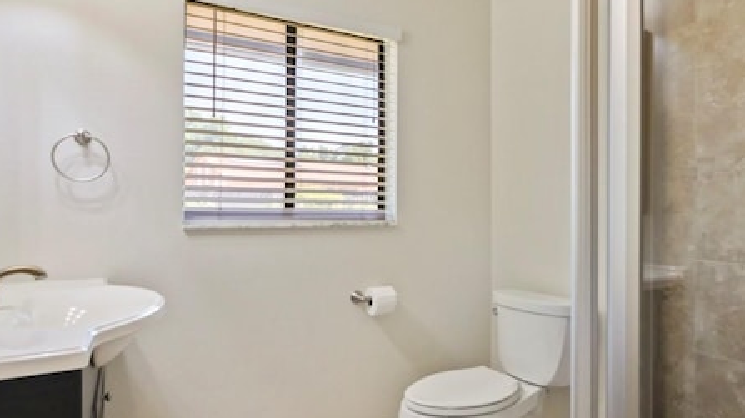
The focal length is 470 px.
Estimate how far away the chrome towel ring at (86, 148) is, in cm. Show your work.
Endpoints: (49, 156), (111, 156)
Real span ≈ 20.2 cm
Span in the image = 111 - 49 = 62 px
Depth = focal length · real span / span in the image = 470 · 20.2 / 62 = 153.1 cm
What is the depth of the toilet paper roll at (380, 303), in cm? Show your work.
Endpoints: (364, 294), (397, 294)
Real span ≈ 14.0 cm
Span in the image = 397 - 364 = 33 px
Depth = focal length · real span / span in the image = 470 · 14.0 / 33 = 199.4 cm
